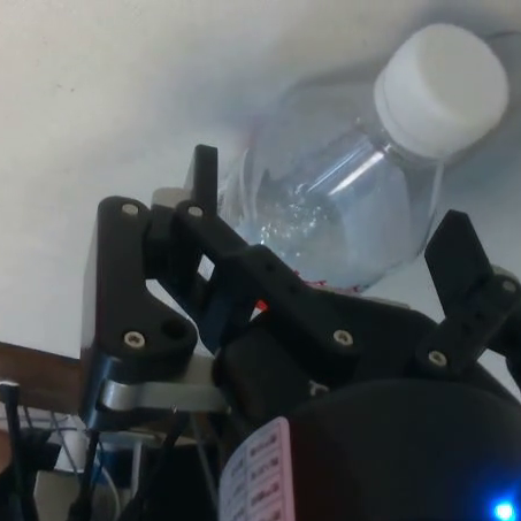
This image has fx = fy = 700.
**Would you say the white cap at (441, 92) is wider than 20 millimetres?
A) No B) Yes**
B

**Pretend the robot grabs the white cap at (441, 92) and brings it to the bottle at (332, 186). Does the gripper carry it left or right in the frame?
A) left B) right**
A

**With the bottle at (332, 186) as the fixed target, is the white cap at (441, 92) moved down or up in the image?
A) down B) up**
A

